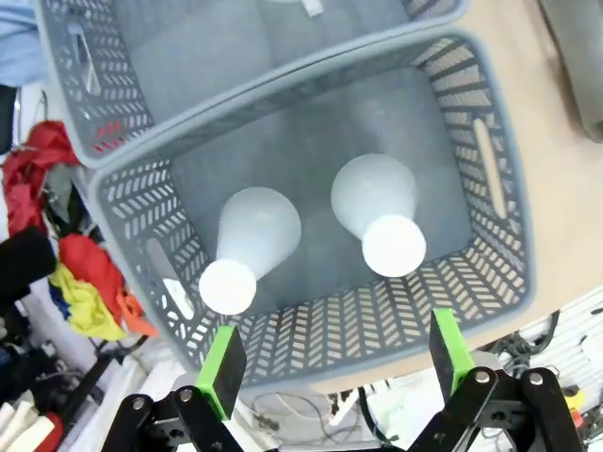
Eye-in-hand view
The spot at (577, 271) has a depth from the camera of 34.8 centimetres.
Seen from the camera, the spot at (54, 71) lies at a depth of 19.9 centimetres.
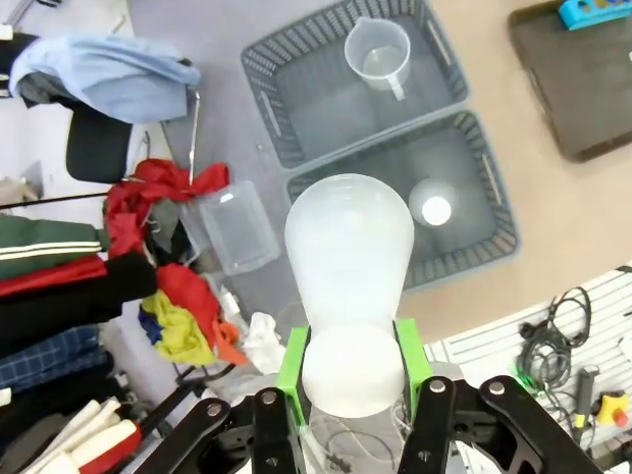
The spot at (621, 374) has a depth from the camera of 66.3 centimetres.
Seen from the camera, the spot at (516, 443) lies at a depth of 7.6 centimetres.
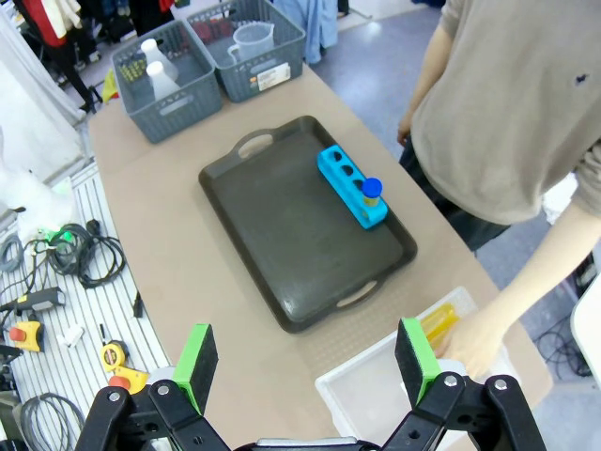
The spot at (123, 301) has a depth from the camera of 75.8 centimetres.
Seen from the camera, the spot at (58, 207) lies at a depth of 80.0 centimetres.
